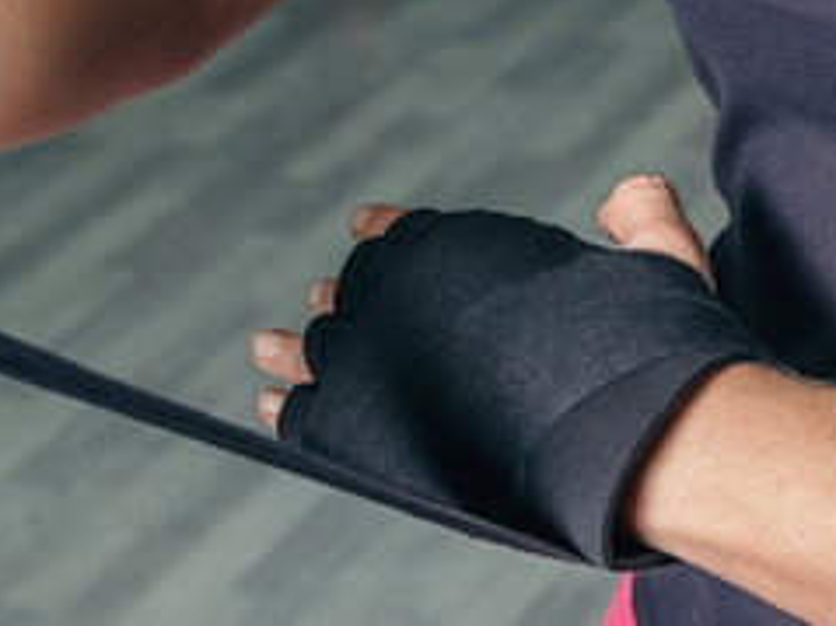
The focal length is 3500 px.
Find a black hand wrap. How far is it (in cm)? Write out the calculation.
Pixel: (508, 368)
Opposite edges: (309, 361), (764, 358)
Size in the image = sqrt((764 - 309)^2 + (361 - 358)^2) = 455 px
Physical size ≈ 14.0 cm
Distance from the camera = focal length * physical size / size in the image = 3500 * 14.0 / 455 = 107.7 cm
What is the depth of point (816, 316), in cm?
114.3
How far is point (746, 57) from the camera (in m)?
1.122
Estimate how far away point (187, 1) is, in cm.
118.1
